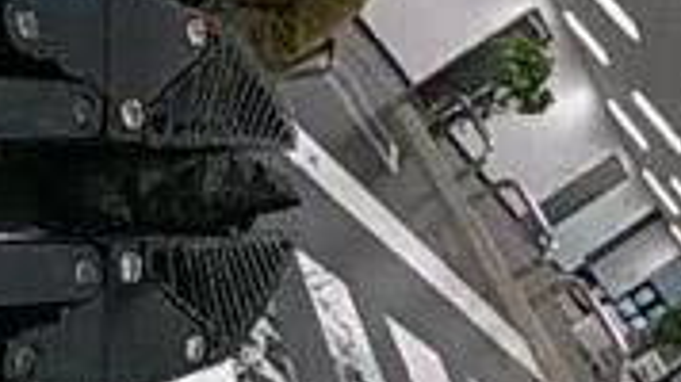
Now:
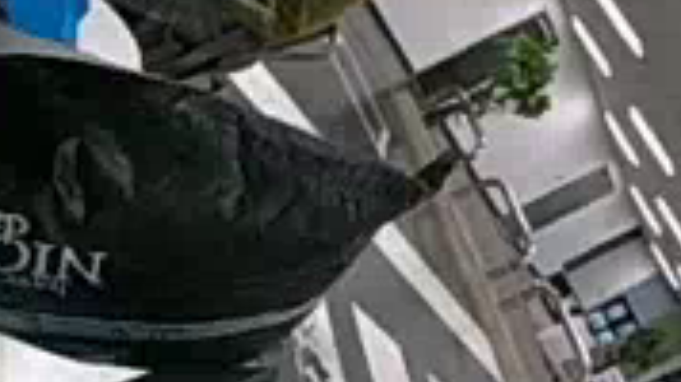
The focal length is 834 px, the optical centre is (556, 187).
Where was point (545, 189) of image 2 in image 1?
[558, 184]
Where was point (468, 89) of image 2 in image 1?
[470, 95]
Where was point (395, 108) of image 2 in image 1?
[400, 123]
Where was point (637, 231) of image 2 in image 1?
[655, 213]
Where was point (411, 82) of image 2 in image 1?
[411, 95]
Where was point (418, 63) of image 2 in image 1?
[416, 75]
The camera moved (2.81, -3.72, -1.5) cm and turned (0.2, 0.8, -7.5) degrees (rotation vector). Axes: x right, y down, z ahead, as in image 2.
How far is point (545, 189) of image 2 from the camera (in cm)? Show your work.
Same point in image 1: (558, 184)
Lens distortion: small
With the camera's turn undone = (558, 184) rotated by (-0.2, -0.8, 7.5) degrees = (547, 186)
Shift in y = 186 - 189 = -3 px, too small to triangulate
Estimated depth ≈ 846.6 cm
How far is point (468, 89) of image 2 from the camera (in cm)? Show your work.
Same point in image 1: (470, 95)
Lens distortion: small
With the camera's turn undone = (470, 95) rotated by (-0.2, -0.8, 7.5) degrees = (471, 87)
Shift in x = 471 - 468 = 3 px, too small to triangulate
Estimated depth ≈ 750.2 cm
